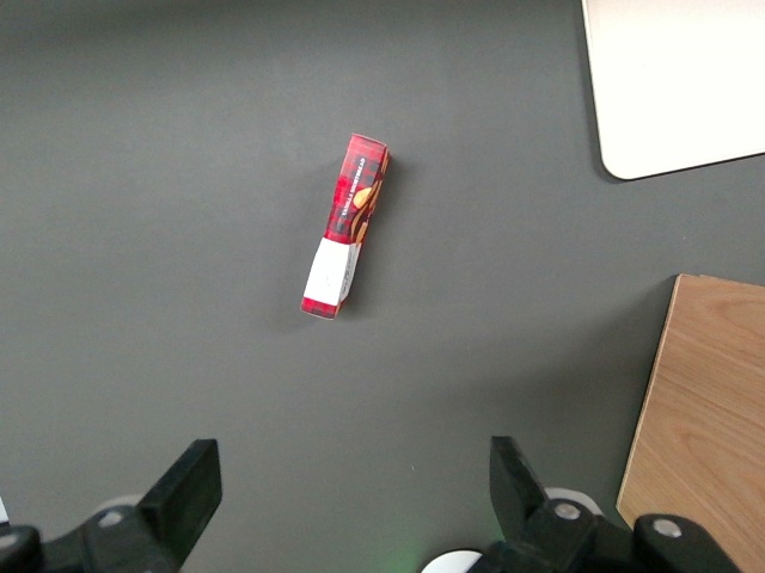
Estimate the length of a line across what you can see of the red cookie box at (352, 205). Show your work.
Actual span: about 20.7 cm
Edge pixels: (318, 317), (372, 140)
Apparent span = sqrt((372 - 318)^2 + (317 - 140)^2) = 185 px
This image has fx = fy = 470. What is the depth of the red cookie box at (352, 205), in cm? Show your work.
Distance from the camera = focal length * actual span / apparent span = 470 * 20.7 / 185 = 52.6 cm
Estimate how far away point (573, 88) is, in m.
0.584
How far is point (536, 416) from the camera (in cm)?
65.6
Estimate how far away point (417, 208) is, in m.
0.615
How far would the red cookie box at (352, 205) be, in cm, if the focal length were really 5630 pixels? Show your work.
Distance from the camera = focal length * actual span / apparent span = 5630 * 20.7 / 185 = 630.0 cm
